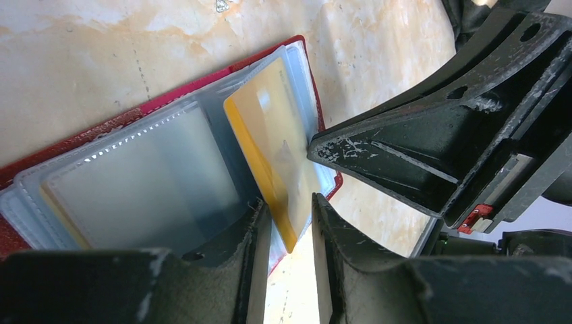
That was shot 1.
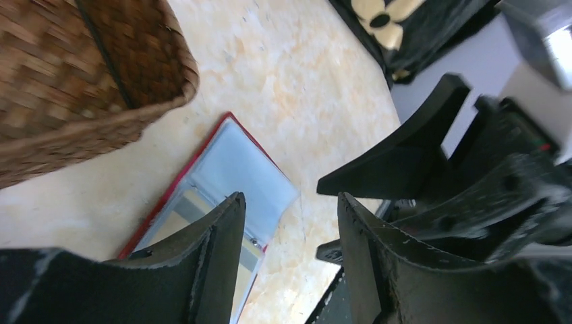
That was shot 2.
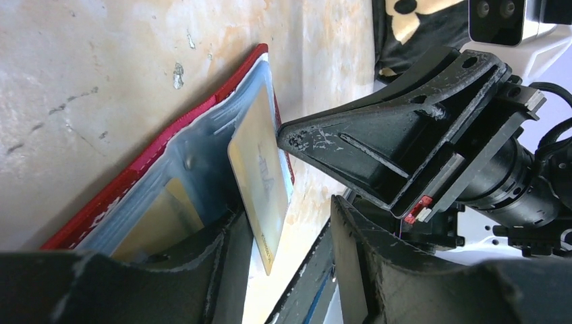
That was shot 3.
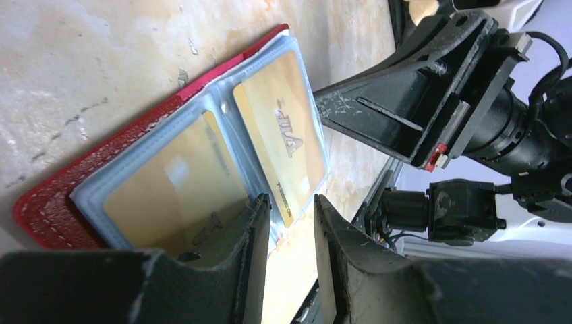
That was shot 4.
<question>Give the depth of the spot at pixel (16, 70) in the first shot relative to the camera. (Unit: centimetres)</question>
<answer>8.3cm.</answer>
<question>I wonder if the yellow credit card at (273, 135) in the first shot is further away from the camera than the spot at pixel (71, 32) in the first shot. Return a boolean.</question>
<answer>True</answer>
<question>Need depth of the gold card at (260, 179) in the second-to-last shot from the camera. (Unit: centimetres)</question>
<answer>13.7cm.</answer>
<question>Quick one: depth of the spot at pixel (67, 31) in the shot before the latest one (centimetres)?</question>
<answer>6.9cm.</answer>
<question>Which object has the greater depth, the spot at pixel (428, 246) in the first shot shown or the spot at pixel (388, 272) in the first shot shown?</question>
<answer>The spot at pixel (428, 246) in the first shot shown.</answer>
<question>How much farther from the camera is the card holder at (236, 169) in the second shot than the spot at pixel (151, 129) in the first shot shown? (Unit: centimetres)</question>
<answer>13.2cm.</answer>
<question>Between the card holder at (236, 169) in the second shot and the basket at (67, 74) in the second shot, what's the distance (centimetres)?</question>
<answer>12.7cm.</answer>
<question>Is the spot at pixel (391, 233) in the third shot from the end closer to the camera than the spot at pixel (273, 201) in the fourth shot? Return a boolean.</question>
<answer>True</answer>
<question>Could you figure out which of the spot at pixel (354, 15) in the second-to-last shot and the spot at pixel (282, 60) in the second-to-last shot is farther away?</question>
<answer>The spot at pixel (354, 15) in the second-to-last shot.</answer>
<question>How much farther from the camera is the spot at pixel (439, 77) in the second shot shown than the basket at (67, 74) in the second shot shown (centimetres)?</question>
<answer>48.9cm.</answer>
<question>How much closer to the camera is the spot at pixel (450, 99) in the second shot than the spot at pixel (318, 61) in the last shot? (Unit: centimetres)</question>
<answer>5.8cm.</answer>
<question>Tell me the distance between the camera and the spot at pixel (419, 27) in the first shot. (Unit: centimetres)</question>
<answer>34.2cm.</answer>
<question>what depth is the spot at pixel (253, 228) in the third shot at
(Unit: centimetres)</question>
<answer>13.1cm.</answer>
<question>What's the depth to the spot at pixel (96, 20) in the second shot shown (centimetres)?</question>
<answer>18.2cm.</answer>
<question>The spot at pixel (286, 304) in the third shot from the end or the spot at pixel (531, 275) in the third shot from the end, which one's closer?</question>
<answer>The spot at pixel (531, 275) in the third shot from the end.</answer>
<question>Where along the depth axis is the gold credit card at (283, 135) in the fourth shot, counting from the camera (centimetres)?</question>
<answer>15.6cm.</answer>
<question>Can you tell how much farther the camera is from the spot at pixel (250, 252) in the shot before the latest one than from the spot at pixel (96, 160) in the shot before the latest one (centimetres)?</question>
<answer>5.5cm.</answer>
